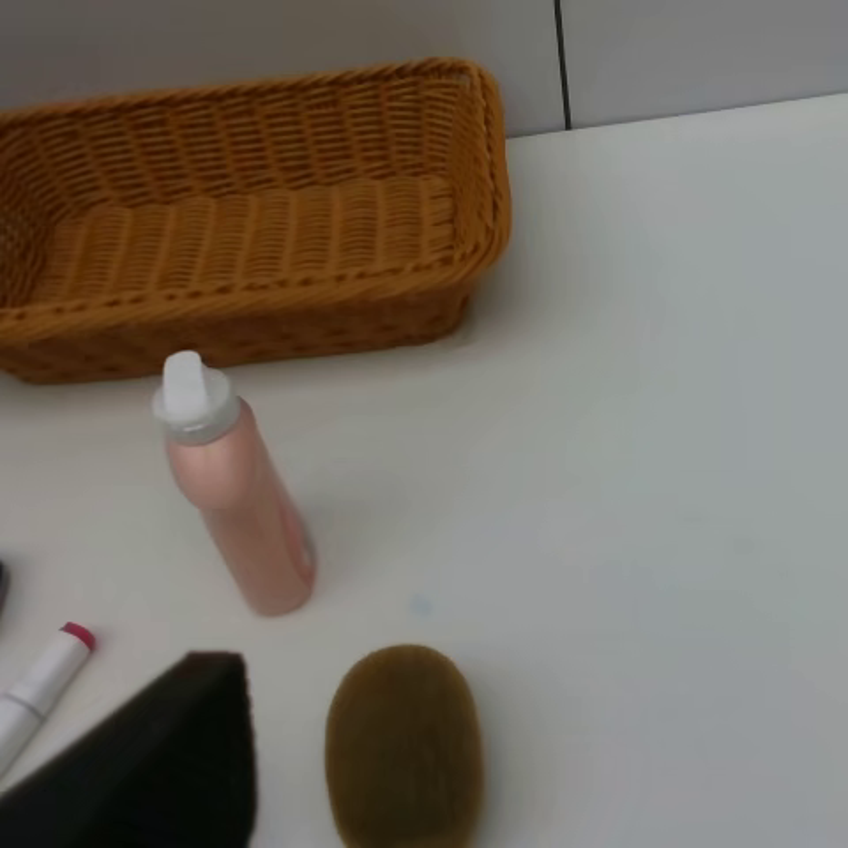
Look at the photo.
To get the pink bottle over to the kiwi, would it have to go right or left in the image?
right
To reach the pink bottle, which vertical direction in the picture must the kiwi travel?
up
